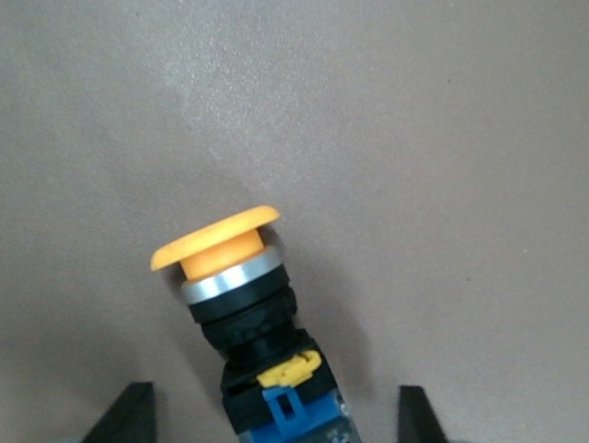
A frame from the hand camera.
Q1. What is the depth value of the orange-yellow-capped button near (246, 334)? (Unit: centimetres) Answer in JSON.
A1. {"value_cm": 13.2}

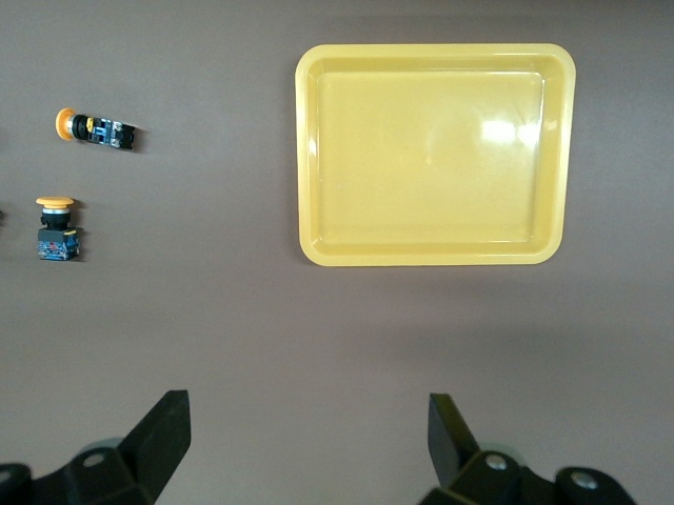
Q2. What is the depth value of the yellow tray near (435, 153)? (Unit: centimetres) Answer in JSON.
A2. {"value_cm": 52.1}

